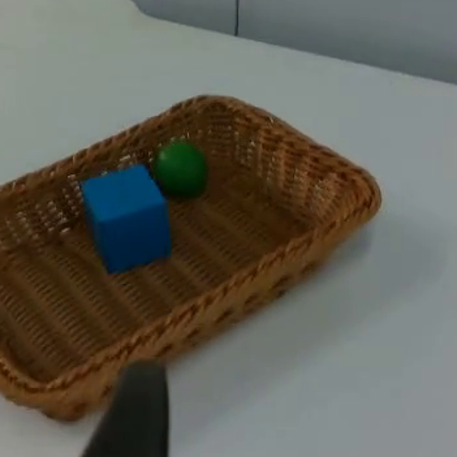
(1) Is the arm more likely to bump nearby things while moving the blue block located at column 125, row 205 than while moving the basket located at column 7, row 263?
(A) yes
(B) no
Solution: B
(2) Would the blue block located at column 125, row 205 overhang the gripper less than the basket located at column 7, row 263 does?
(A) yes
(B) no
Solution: A
